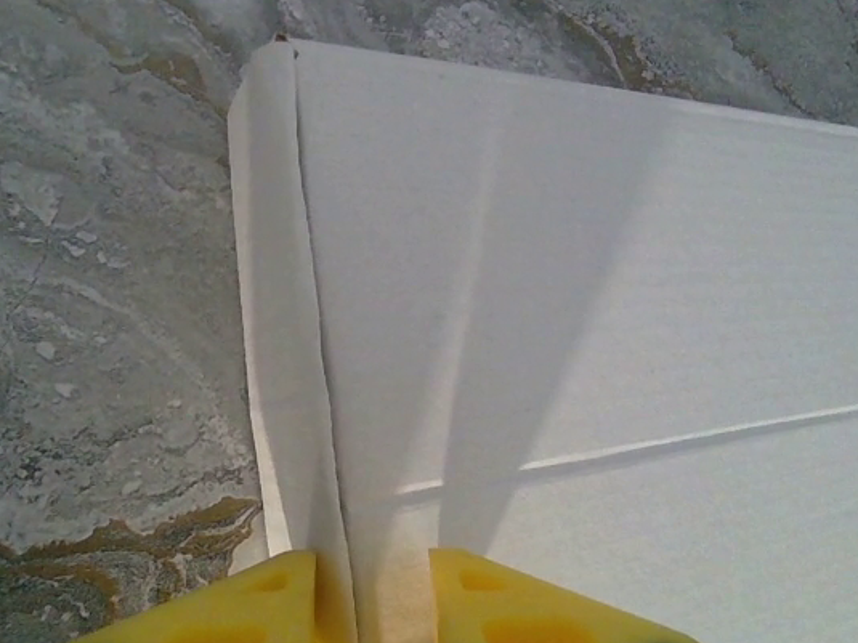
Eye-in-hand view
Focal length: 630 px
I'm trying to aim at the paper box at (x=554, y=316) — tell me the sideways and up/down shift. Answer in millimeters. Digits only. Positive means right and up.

[+38, +22]

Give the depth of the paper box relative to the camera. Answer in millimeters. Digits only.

129

